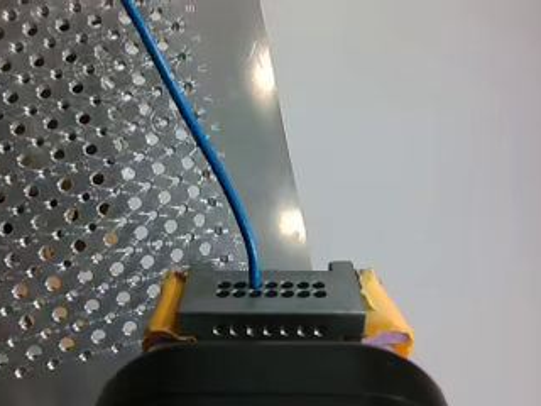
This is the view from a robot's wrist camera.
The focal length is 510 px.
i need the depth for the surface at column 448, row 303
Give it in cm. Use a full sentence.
Looking through the camera, the surface at column 448, row 303 is about 47.2cm away.
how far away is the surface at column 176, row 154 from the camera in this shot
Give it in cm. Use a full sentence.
In this image, the depth of the surface at column 176, row 154 is roughly 34.2cm.
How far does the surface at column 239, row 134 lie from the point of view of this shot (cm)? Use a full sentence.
Seen from the camera, the surface at column 239, row 134 lies at a depth of 35.3cm.
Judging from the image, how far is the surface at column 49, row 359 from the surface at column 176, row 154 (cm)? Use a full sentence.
Taking depth into account, the surface at column 49, row 359 and the surface at column 176, row 154 are 15.5cm apart.
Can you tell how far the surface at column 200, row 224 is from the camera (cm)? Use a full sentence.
Looking through the camera, the surface at column 200, row 224 is about 34.7cm away.
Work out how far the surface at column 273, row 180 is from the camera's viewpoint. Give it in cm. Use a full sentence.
The camera is separated from the surface at column 273, row 180 by 35.8cm.
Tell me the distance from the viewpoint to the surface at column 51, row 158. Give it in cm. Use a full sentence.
The z-distance from the camera to the surface at column 51, row 158 is 32.4cm.
